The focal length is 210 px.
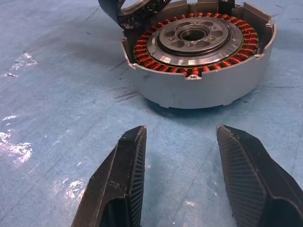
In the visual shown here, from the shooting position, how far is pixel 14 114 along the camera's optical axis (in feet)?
0.53

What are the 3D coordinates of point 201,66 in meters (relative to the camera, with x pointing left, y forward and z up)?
(-0.027, 0.118, 0.026)

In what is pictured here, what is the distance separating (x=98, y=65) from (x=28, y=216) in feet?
0.40

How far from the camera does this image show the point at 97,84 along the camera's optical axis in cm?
16.8

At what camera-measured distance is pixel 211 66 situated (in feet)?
0.38

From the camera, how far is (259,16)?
0.435 ft

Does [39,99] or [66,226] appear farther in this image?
[39,99]

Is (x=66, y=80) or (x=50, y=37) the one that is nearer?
(x=66, y=80)

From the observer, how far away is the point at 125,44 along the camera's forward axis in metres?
0.14

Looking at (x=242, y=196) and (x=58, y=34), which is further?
(x=58, y=34)

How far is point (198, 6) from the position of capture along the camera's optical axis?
16.2cm

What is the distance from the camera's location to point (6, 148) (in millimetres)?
139

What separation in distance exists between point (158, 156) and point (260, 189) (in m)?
0.06

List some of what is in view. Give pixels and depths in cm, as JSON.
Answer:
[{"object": "housing", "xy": [199, 60], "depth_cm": 11.9}]

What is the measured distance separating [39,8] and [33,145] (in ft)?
0.90

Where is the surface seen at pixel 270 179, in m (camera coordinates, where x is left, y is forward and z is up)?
(-0.034, 0.061, -0.019)

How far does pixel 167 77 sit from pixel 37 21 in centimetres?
26.6

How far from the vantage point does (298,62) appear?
0.14 metres
